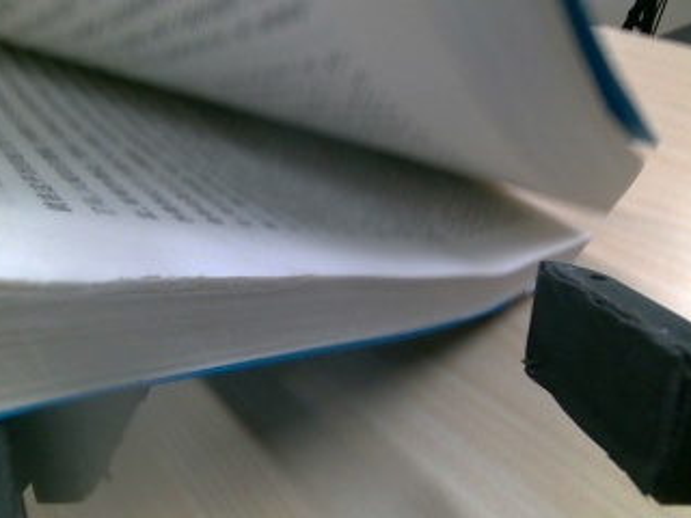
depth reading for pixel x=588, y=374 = 74 millimetres
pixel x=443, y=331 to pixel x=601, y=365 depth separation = 107 millimetres
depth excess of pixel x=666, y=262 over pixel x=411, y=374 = 44 millimetres
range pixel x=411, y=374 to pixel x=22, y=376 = 129 millimetres
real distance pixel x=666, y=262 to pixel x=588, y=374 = 167 millimetres
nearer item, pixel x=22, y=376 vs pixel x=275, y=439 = Pixel x=22, y=376
